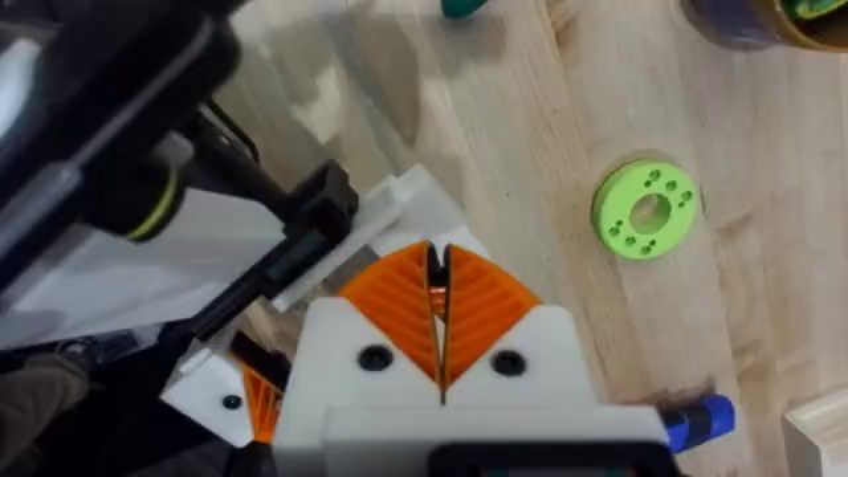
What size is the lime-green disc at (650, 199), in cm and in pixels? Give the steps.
Real span ≈ 8.7 cm
Opposite edges: (615, 252), (674, 164)
Span in pixels = √((674 - 615)² + (252 - 164)²) = 106 px
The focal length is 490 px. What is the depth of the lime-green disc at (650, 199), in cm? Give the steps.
Distance = focal length × real span / span in pixels = 490 × 8.7 / 106 = 40.2 cm
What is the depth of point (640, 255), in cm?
42.8
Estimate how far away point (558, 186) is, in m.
0.417
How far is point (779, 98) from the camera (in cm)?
41.4
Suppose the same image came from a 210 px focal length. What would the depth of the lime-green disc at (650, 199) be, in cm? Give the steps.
Distance = focal length × real span / span in pixels = 210 × 8.7 / 106 = 17.2 cm
